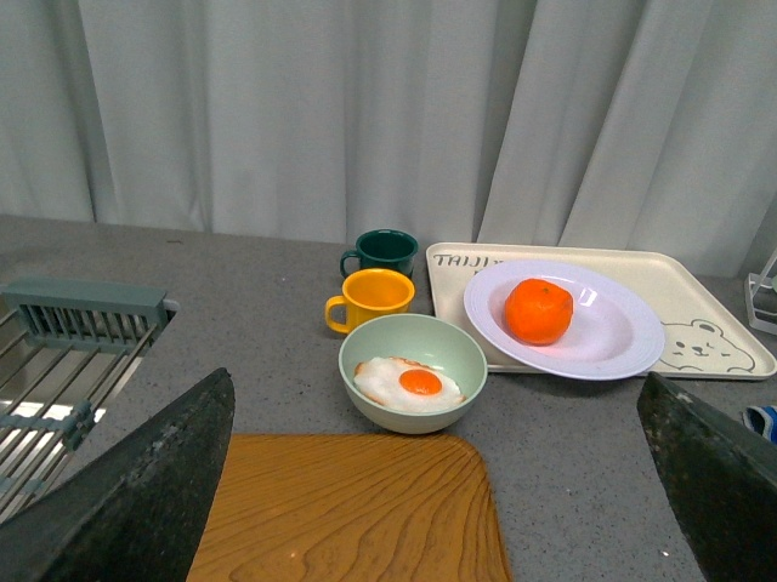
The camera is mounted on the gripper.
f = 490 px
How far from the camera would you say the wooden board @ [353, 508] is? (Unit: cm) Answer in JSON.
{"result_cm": 36.0}
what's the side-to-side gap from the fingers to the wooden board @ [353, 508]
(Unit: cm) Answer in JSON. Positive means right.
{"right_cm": -3.5}
